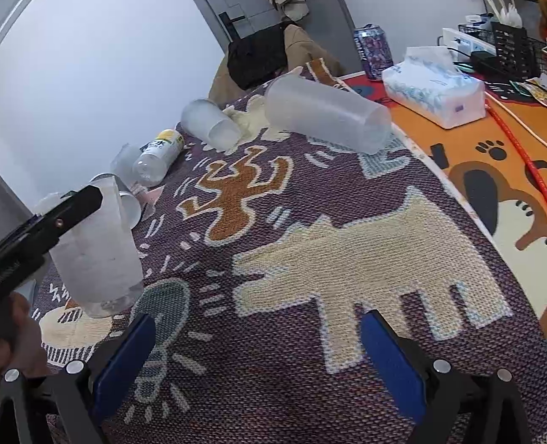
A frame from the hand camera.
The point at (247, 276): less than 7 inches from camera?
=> no
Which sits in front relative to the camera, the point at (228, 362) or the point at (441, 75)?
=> It's the point at (228, 362).
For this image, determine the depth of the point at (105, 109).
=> Depth: 60.4 inches.
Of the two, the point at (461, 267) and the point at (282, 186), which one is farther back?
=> The point at (282, 186) is the farther one.
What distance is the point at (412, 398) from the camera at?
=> About 2.4 inches.
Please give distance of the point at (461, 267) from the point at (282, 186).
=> My estimate is 7.7 inches.
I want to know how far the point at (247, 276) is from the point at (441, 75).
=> About 12.8 inches.
